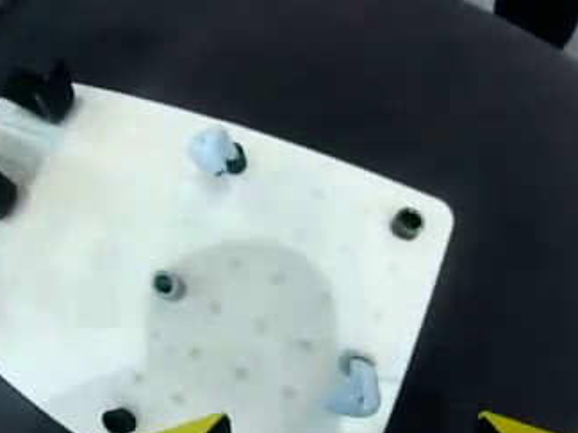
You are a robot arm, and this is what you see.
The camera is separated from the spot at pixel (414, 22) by 0.210 m.
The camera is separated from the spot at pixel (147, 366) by 0.138 m.
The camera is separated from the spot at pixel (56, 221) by 0.165 m.
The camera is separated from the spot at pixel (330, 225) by 0.154 m.
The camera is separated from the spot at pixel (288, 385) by 0.131 m.
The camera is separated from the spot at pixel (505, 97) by 0.186 m.
